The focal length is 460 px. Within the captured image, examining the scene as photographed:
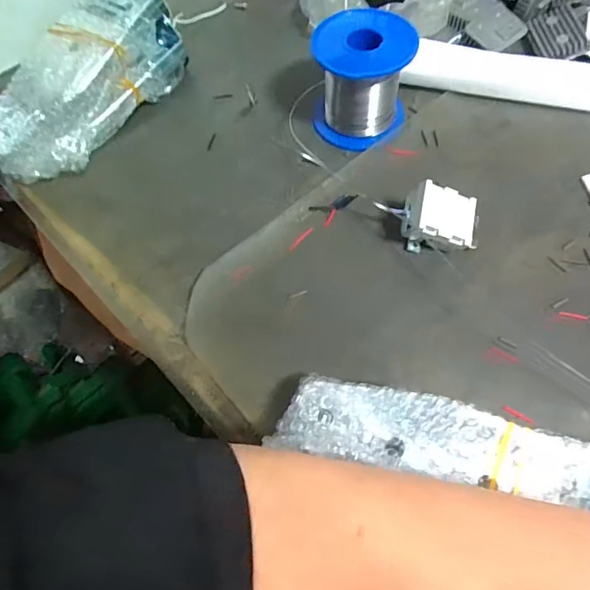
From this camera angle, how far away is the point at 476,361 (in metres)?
0.250

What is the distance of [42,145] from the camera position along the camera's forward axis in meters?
0.302

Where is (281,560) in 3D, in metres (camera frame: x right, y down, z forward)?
(-0.004, 0.072, 0.129)

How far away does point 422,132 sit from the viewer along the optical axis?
324 mm

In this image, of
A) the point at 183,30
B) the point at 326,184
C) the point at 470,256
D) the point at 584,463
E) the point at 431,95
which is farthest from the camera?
the point at 183,30

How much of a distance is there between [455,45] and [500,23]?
0.138 feet

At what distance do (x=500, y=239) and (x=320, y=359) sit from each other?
0.437 feet

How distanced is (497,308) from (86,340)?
83.6 centimetres

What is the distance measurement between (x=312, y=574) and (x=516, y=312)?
0.192 m

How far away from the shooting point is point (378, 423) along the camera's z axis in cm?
20.9

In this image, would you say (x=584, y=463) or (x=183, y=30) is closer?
(x=584, y=463)

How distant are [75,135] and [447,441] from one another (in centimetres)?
29.8

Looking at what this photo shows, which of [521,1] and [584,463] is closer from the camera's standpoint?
[584,463]

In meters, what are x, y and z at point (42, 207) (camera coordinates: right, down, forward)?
(-0.176, -0.061, 0.321)

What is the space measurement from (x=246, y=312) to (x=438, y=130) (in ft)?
0.635

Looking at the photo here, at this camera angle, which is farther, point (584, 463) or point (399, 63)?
point (399, 63)

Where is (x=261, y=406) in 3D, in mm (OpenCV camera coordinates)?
(-18, 59, 246)

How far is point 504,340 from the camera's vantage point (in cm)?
25.3

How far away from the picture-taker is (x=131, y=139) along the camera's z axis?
33.7cm

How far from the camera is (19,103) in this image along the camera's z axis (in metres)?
0.312

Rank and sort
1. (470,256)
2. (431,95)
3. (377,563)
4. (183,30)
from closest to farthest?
(377,563) < (470,256) < (431,95) < (183,30)

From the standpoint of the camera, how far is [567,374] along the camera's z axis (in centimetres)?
24.4

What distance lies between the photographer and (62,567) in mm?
122
